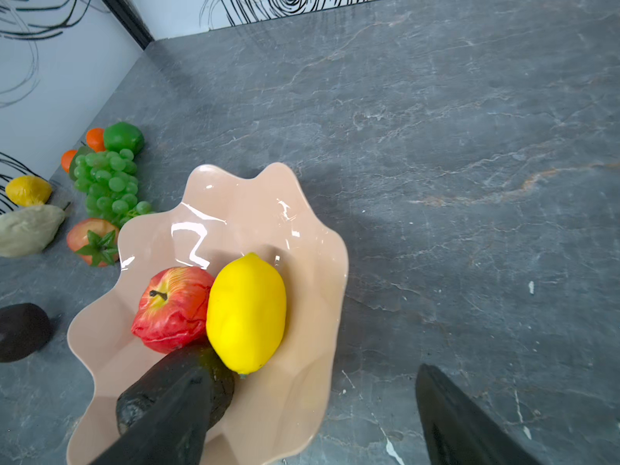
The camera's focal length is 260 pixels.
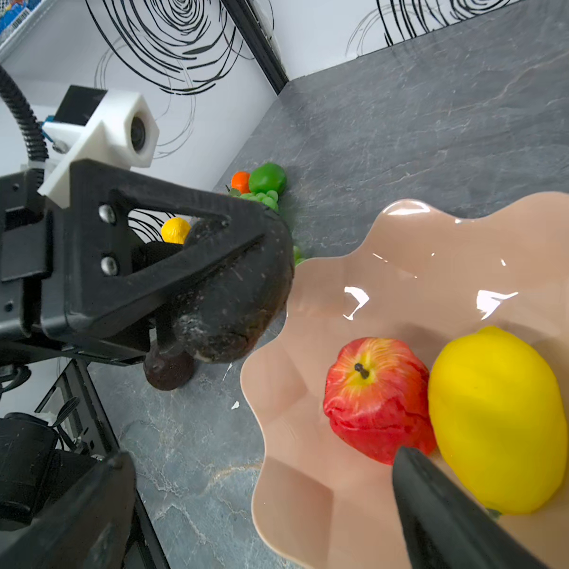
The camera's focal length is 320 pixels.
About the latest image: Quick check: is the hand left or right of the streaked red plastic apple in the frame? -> left
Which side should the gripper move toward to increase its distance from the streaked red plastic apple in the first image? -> right
